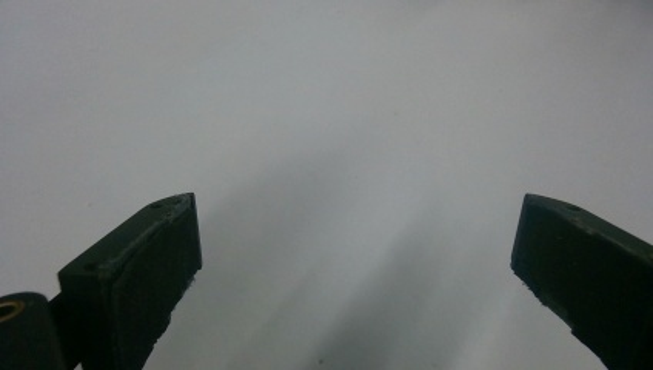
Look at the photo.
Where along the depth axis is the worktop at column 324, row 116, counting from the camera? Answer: 19.6 centimeters
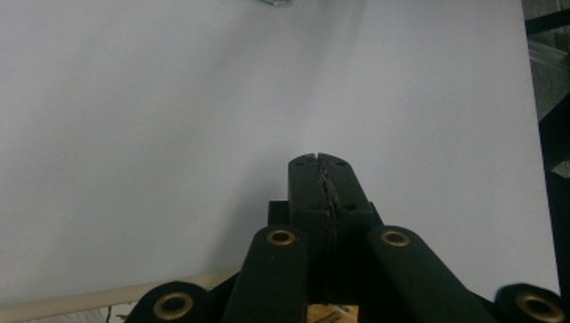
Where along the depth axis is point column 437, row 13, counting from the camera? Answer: 18.3 centimeters
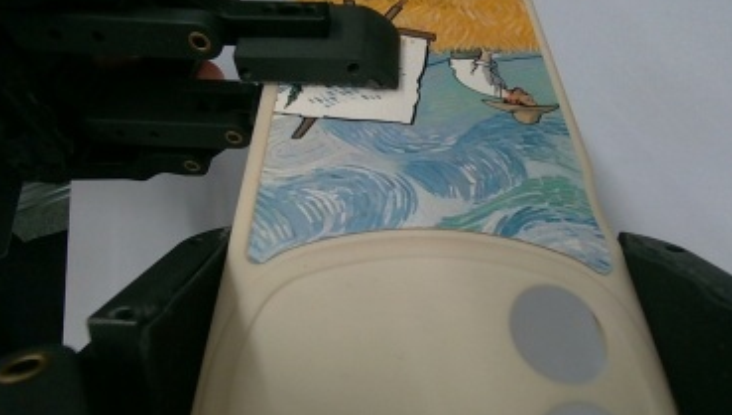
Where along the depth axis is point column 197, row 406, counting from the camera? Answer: 6.8 centimeters
